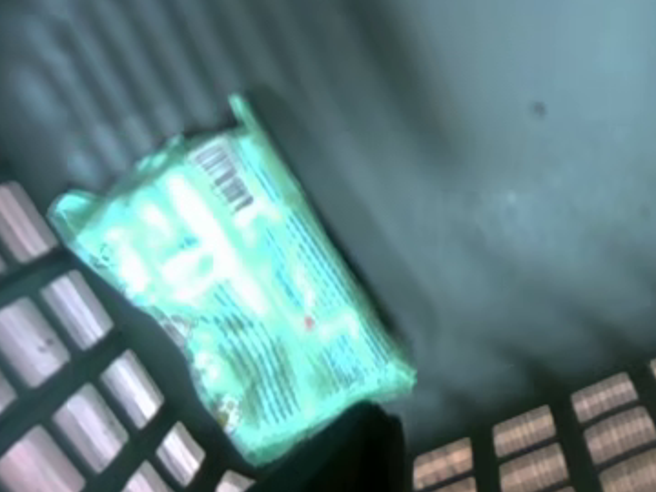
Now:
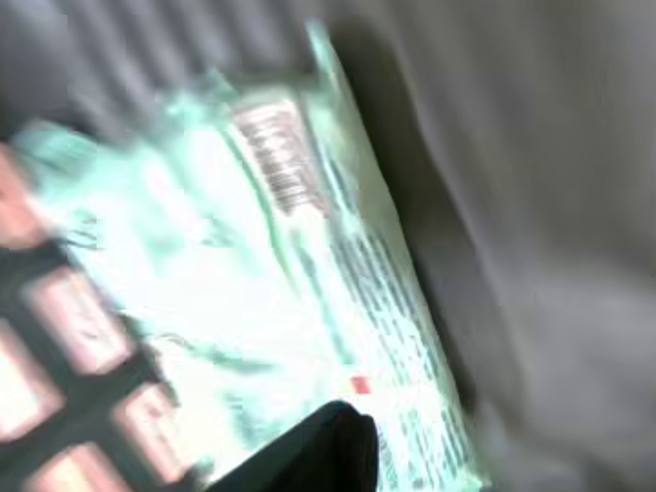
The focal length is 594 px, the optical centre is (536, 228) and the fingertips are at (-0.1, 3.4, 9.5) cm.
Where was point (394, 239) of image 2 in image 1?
[305, 219]
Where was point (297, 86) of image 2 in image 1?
[229, 131]
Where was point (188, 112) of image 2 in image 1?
[155, 160]
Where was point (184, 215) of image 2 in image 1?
[168, 230]
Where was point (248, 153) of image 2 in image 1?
[200, 177]
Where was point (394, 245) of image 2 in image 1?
[306, 223]
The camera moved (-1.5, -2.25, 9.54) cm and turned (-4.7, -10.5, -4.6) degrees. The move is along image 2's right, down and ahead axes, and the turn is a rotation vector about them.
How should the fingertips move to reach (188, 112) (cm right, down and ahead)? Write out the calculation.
In image 1: (155, 160)
Lens distortion: small
With the camera's turn undone = (155, 160) rotated by (4.7, 10.5, 4.6) degrees = (298, 95)
Disparity in x = 298 - 188 = 110 px
Pixels from centre = 298 - 536 = -238 px
Depth = (focal length * move right - pixels from centre * move ahead) / disparity = (594 * (-1.5) - (-238) * 9.54) / 110 = (-891 - (-2270.52)) / 110 = 1379.52 / 110 = 12.5 cm
Right of the camera = (x - centre x) * depth / focal length = (188 - 536) * 12.5 / 594 = -7.3 cm
Down from the camera = (y - centre y) * depth / focal length = (112 - 228) * 12.5 / 594 = -2.4 cm
From the fingertips = (right, down, depth) - fingertips = (-7.3, -2.4, 12.5) - (-0.1, 3.4, 9.5) = (-7.2, -5.8, 3.0) cm
Between the fingers? no
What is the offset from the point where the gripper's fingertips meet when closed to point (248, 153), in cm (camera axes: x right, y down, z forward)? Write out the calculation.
In image 1: (200, 177)
Lens distortion: small
With the camera's turn undone = (200, 177) rotated by (4.7, 10.5, 4.6) degrees = (335, 113)
Disparity in x = 335 - 248 = 87 px
Pixels from centre = 335 - 536 = -201 px
Depth = (focal length * move right - pixels from centre * move ahead) / disparity = (594 * (-1.5) - (-201) * 9.54) / 87 = (-891 - (-1917.54)) / 87 = 1026.54 / 87 = 11.8 cm
Right of the camera = (x - centre x) * depth / focal length = (248 - 536) * 11.8 / 594 = -5.7 cm
Down from the camera = (y - centre y) * depth / focal length = (153 - 228) * 11.8 / 594 = -1.5 cm
From the fingertips = (right, down, depth) - fingertips = (-5.7, -1.5, 11.8) - (-0.1, 3.4, 9.5) = (-5.6, -4.9, 2.3) cm
Between the fingers? no
